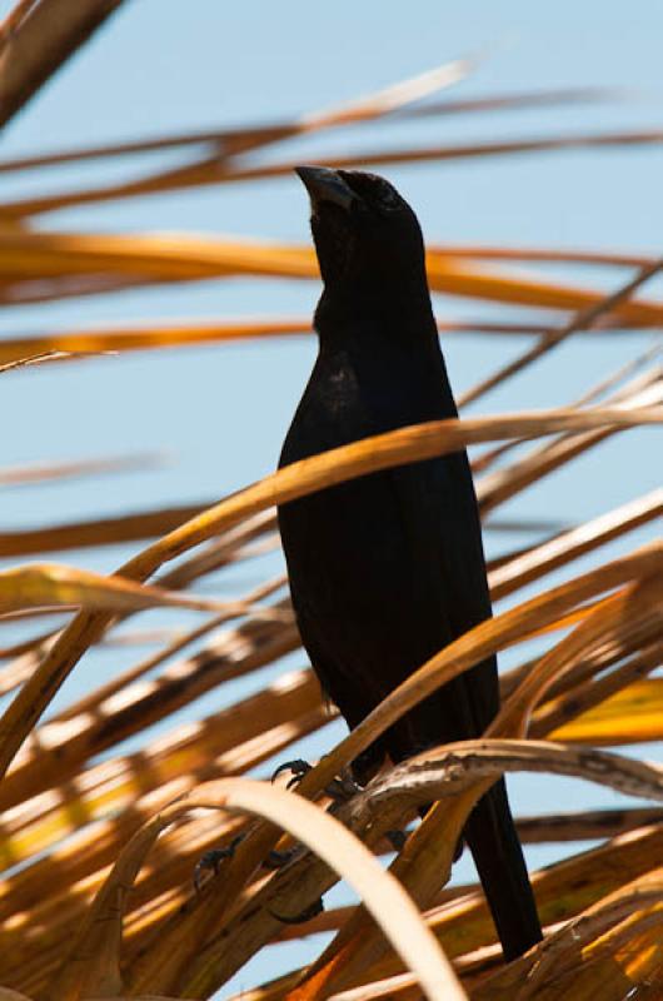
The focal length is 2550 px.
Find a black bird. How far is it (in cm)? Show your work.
Location: (392, 517)
Opposite edges: (335, 173), (504, 955)
Apparent size = sqrt((504 - 335)**2 + (955 - 173)**2) = 800 px
True size ~ 23.0 cm
Depth = focal length * true size / apparent size = 2550 * 23.0 / 800 = 73.3 cm
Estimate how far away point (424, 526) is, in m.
0.732
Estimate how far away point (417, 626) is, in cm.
72.8
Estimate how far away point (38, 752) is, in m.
0.592
